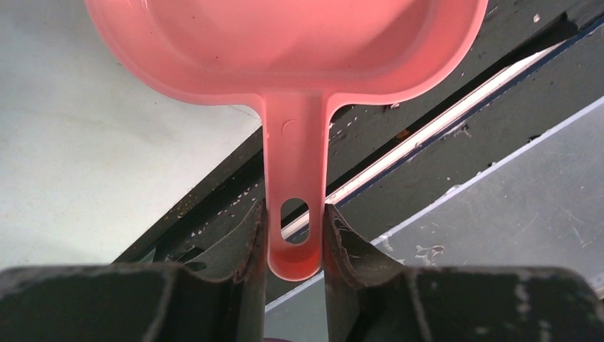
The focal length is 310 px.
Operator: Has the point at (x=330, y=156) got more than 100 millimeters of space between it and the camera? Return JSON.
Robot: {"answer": true}
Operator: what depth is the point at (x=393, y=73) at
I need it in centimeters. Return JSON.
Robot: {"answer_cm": 13.8}
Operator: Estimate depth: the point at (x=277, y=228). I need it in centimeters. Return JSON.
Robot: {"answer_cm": 13.4}
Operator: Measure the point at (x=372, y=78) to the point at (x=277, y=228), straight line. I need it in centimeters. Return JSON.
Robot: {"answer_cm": 8.1}
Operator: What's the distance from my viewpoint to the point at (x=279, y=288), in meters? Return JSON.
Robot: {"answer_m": 0.287}
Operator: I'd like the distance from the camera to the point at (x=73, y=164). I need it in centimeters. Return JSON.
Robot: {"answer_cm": 17.2}
